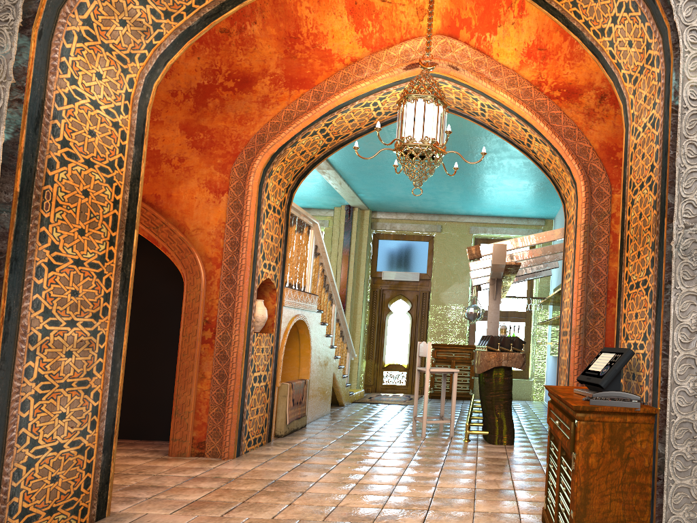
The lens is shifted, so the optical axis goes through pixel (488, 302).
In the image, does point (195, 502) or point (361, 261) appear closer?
point (195, 502)

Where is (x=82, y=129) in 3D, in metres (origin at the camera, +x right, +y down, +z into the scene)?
(-2.58, -1.10, 3.67)

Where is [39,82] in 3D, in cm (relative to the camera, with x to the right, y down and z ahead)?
(-258, -126, 330)

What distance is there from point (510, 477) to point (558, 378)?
173 centimetres

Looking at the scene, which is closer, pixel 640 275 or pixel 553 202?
pixel 640 275

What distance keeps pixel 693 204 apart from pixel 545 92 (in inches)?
155

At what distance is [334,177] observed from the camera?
11.2 m

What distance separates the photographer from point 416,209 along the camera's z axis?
13806mm

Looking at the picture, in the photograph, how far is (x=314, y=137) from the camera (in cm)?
692

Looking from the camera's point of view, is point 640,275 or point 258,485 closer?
point 640,275

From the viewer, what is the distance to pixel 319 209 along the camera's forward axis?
46.6 feet

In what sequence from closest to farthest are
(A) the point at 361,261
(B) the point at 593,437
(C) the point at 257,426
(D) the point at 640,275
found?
(B) the point at 593,437
(D) the point at 640,275
(C) the point at 257,426
(A) the point at 361,261

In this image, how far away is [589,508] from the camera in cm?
316

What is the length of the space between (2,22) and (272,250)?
3.96 meters

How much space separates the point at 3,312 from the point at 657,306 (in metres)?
3.58

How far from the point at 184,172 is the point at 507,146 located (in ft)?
15.2

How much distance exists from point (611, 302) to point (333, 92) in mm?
3905

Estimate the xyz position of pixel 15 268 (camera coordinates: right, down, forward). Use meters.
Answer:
(-2.62, -0.19, 3.21)

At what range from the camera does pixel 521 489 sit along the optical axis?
543 cm

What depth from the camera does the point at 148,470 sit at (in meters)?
5.55

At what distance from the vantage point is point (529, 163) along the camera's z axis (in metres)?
9.91

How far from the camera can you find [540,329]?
14.1 metres

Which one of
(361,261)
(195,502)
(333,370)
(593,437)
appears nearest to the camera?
(593,437)
